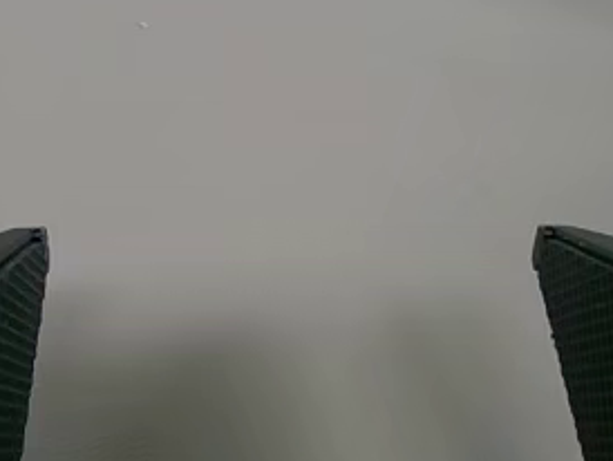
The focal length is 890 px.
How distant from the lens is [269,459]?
12.0 centimetres

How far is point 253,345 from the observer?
12.9 cm

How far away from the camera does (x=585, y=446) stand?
3.71 inches

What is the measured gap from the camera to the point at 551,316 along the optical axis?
4.01 inches

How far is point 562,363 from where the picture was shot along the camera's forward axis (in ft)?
0.325

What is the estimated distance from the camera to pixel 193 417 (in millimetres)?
121

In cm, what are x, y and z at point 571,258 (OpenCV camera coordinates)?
(2.8, 0.3, 9.7)

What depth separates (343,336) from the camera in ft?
0.432

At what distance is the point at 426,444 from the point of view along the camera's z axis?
12.4cm

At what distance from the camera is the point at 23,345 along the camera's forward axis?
8.9 cm

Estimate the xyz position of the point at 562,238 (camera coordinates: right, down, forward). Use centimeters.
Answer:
(2.8, 0.1, 10.1)

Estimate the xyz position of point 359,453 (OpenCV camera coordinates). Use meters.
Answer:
(0.007, 0.030, 0.123)
